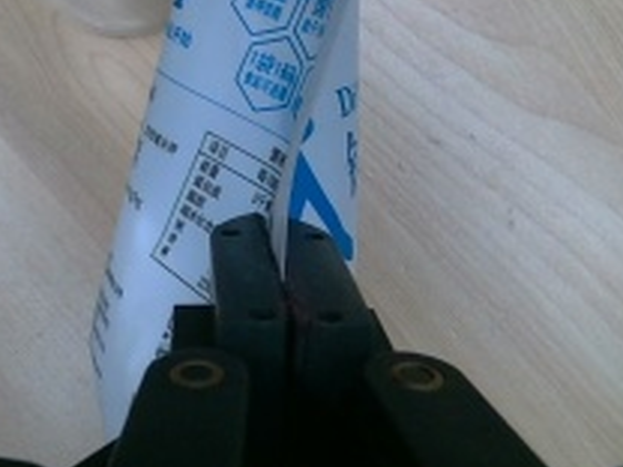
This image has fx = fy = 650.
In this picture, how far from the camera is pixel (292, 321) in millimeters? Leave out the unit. 85
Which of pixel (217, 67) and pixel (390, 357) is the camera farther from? pixel (217, 67)
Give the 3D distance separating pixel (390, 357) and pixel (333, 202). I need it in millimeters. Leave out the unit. 62
